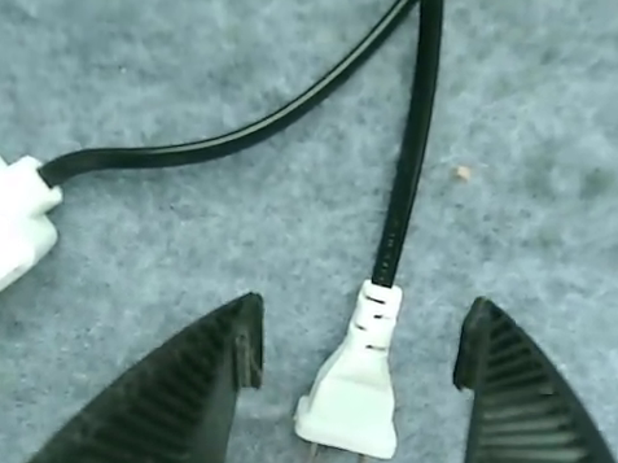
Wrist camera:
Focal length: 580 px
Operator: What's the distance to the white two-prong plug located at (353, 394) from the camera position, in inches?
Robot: about 5.4 inches
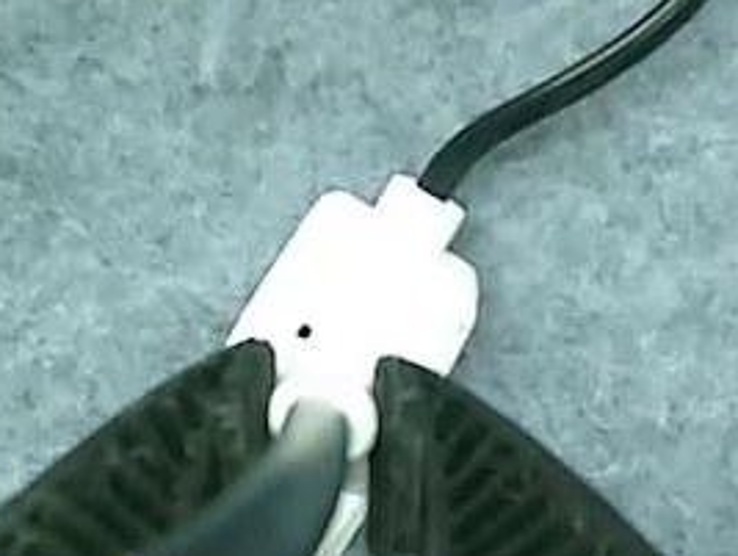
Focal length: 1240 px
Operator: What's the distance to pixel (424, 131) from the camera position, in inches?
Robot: about 7.1 inches
